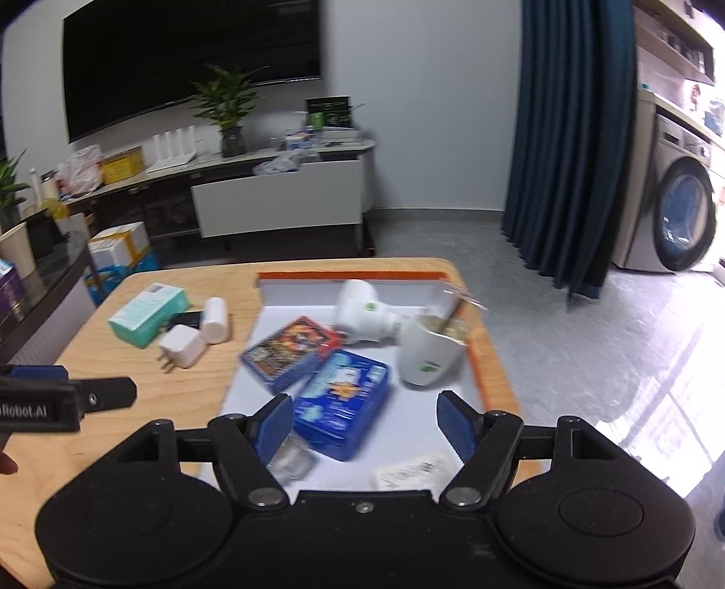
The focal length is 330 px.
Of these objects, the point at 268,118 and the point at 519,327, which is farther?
the point at 268,118

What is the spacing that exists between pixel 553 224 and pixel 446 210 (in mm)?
632

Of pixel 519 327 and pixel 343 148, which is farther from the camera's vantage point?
pixel 343 148

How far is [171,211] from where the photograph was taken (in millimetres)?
1203

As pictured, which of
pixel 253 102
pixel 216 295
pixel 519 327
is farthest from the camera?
pixel 253 102

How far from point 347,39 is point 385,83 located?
0.272m

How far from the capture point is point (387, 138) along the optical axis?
4.567 ft

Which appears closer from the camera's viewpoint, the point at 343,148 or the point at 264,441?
the point at 264,441

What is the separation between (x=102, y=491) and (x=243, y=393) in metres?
0.269

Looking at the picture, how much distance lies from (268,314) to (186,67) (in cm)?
140.8

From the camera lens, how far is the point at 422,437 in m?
0.263

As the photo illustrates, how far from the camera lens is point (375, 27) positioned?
41.34 inches

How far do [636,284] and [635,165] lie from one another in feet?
1.832

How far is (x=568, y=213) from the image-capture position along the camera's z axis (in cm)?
103.0

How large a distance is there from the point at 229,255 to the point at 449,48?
4.443ft

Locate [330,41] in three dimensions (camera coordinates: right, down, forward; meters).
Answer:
(-0.141, -1.184, 1.087)

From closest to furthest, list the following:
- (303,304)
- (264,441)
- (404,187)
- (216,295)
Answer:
(264,441)
(303,304)
(216,295)
(404,187)

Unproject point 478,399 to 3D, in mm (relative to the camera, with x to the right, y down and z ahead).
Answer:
(90, 64, 251)

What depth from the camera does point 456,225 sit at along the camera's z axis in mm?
1615

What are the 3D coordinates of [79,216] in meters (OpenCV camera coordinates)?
(-1.218, -0.434, 1.024)

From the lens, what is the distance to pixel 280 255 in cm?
137.4

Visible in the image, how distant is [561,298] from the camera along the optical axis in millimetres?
1109

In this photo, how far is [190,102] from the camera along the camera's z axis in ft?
3.807
